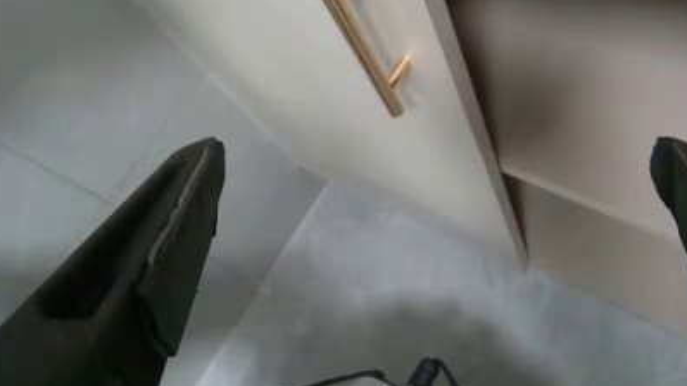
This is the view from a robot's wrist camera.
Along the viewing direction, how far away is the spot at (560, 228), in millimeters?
About 765 mm from the camera.
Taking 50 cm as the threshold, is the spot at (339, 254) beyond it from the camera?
Yes.
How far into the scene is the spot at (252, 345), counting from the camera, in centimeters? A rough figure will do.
It's roughly 106 cm from the lens.
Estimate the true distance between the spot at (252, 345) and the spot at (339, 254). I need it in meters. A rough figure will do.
0.23 m
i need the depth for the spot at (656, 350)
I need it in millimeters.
It's roughly 738 mm from the lens.
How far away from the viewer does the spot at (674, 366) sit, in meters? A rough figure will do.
About 0.72 m.
